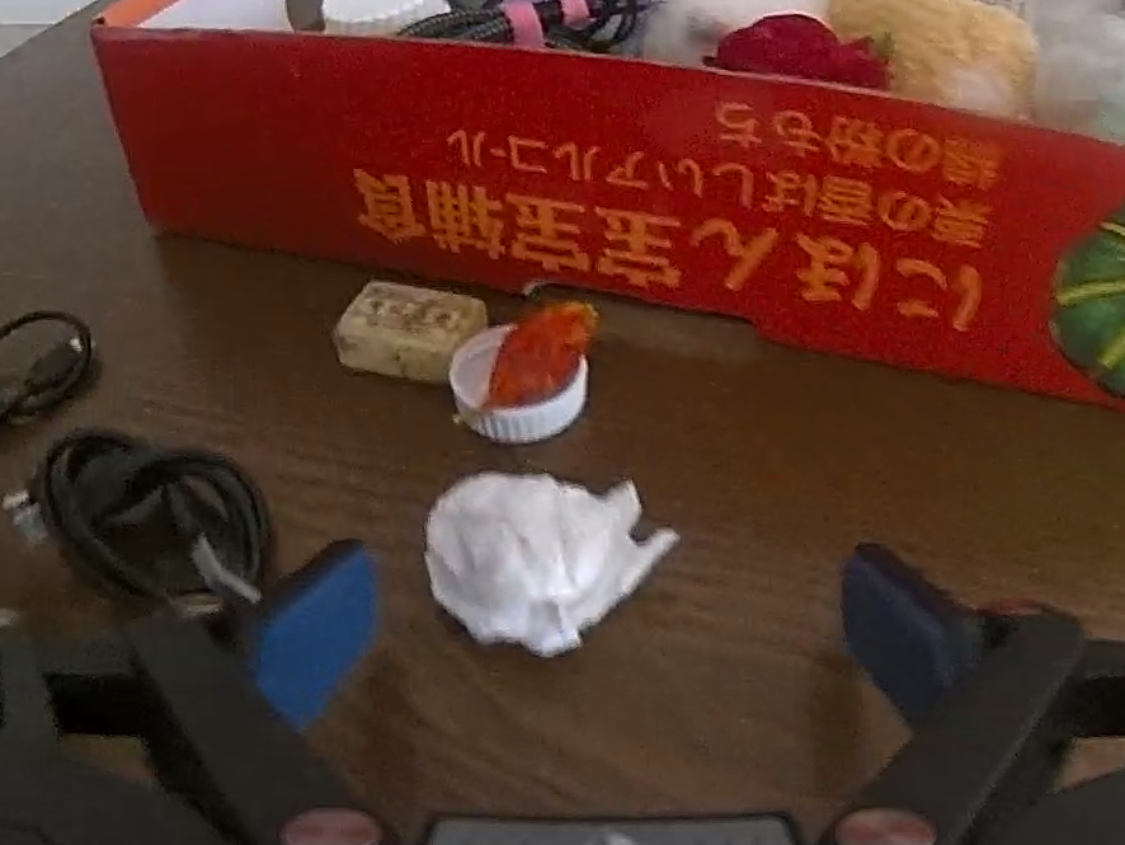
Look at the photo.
The real width of the white tissue at (530, 561) is roughly thirty-three millimetres.
Between the small beige block and the white lid at (373, 4), the more distant from the lens is the white lid.
From the viewpoint of this photo, the white tissue at (530, 561) is one hundred fifty-eight millimetres away.
